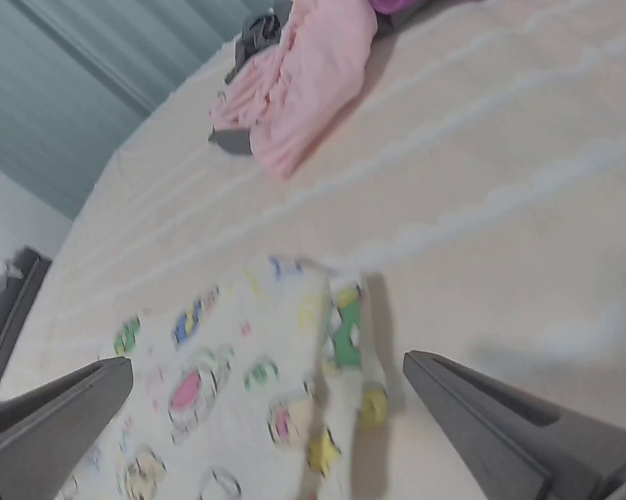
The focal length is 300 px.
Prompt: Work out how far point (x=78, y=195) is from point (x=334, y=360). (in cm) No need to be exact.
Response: Roughly 270 centimetres in a straight line.

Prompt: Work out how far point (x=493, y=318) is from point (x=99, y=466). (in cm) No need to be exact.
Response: Roughly 29 centimetres in a straight line.

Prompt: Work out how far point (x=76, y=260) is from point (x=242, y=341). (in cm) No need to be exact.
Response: Roughly 82 centimetres in a straight line.

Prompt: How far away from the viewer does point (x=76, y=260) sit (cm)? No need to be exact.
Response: 69 centimetres or so.

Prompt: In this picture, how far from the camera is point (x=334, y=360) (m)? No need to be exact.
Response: It's 0.15 metres away.

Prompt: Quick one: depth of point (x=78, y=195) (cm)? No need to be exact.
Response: Close to 197 centimetres.

